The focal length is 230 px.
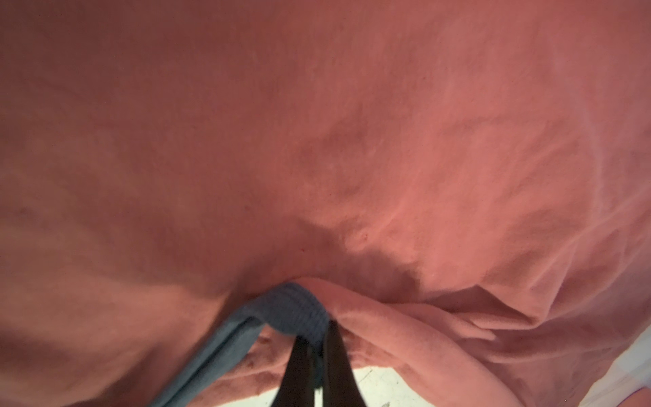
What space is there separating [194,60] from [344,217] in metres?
0.075

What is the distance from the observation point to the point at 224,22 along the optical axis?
0.224 feet

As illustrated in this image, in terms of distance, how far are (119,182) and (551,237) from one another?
0.197 m

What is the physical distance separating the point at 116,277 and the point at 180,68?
0.244 ft

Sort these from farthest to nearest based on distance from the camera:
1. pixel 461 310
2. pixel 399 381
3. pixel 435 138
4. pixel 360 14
pixel 399 381, pixel 461 310, pixel 435 138, pixel 360 14

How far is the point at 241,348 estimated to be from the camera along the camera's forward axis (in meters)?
0.107

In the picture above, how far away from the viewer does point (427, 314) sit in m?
0.132

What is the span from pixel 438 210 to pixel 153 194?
119 mm

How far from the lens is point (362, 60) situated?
0.080 metres

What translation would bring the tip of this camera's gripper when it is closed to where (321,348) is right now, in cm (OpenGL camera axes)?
(0.0, 0.2, 1.5)

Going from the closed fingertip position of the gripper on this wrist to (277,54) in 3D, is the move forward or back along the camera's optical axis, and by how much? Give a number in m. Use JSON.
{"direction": "back", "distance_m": 0.021}

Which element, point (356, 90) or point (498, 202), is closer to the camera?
point (356, 90)

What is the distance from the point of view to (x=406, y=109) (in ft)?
0.293

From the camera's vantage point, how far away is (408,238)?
0.373 ft

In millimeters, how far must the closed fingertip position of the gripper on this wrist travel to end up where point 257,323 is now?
31

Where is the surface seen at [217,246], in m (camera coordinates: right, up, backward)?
(-0.042, -0.017, -0.093)

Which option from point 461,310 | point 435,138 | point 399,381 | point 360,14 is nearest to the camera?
point 360,14

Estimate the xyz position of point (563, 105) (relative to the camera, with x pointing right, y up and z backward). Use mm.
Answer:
(108, 40, -102)

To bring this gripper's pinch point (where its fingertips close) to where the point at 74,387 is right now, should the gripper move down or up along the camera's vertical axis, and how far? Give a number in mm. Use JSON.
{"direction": "down", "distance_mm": 21}

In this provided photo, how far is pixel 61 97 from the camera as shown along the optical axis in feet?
0.212

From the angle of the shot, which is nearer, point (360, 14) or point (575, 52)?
point (360, 14)

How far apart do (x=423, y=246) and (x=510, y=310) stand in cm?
8.6

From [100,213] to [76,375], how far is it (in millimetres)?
69

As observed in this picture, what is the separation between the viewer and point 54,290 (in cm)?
8.0

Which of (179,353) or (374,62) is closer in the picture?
(374,62)

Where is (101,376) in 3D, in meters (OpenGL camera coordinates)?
(-0.093, -0.069, -0.096)

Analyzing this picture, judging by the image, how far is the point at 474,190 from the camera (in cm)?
11.0
